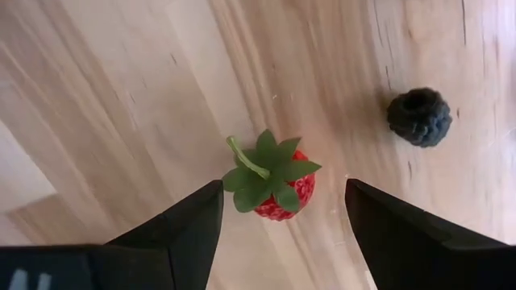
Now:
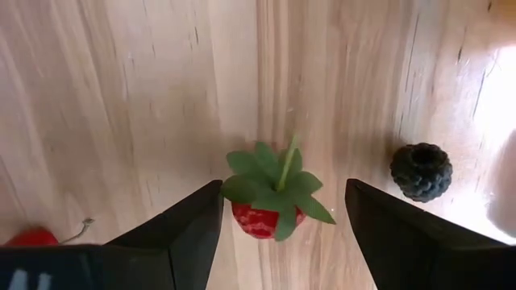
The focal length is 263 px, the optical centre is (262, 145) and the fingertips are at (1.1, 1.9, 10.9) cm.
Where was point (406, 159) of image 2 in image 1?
[399, 110]
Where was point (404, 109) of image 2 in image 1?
[386, 63]
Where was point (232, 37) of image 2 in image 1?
[203, 50]
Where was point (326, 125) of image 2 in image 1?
[313, 100]
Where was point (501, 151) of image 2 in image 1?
[511, 71]
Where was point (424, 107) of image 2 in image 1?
[407, 53]
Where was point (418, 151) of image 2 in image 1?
[409, 98]
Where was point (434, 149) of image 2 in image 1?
[424, 92]
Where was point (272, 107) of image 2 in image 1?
[258, 99]
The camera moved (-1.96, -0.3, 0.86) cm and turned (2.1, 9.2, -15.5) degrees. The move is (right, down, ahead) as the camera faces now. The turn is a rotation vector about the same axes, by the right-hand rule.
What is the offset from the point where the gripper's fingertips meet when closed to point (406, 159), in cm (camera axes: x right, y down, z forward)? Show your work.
Match in image 1: (399, 110)
Lens distortion: small
Without the rotation = (399, 110) rotated by (-2.1, -9.2, 15.5) degrees = (352, 151)
Parallax in x = 352 - 406 = -54 px
Pixels from centre = 352 - 262 = 90 px
Depth = (focal length · move right - pixels from centre · move ahead) / parallax = (263 · (-1.96) - 90 · 0.86) / (-54) = (-515.48 - 77.4) / (-54) = -592.88 / (-54) = 11.0 cm
Right of the camera = (x - centre x) · depth / focal length = (406 - 262) · 11.0 / 263 = 6.0 cm
Down from the camera = (y - centre y) · depth / focal length = (159 - 145) · 11.0 / 263 = 0.6 cm
From the fingertips = (right, down, depth) - fingertips = (6.0, 0.6, 11.0) - (1.1, 1.9, 10.9) = (4.9, -1.3, 0.1) cm
Between the fingers? no
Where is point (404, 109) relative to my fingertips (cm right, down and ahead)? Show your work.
Match in image 1: (386, 63)
Lens distortion: small
Without the rotation = (386, 63) rotated by (-2.1, -9.2, 15.5) degrees = (352, 106)
Parallax in x = 352 - 404 = -52 px
Pixels from centre = 352 - 262 = 90 px
Depth = (focal length · move right - pixels from centre · move ahead) / parallax = (263 · (-1.96) - 90 · 0.86) / (-52) = (-515.48 - 77.4) / (-52) = -592.88 / (-52) = 11.4 cm
Right of the camera = (x - centre x) · depth / focal length = (404 - 262) · 11.4 / 263 = 6.2 cm
Down from the camera = (y - centre y) · depth / focal length = (109 - 145) · 11.4 / 263 = -1.6 cm
From the fingertips = (right, down, depth) - fingertips = (6.2, -1.6, 11.4) - (1.1, 1.9, 10.9) = (5.1, -3.5, 0.5) cm
Between the fingers? no
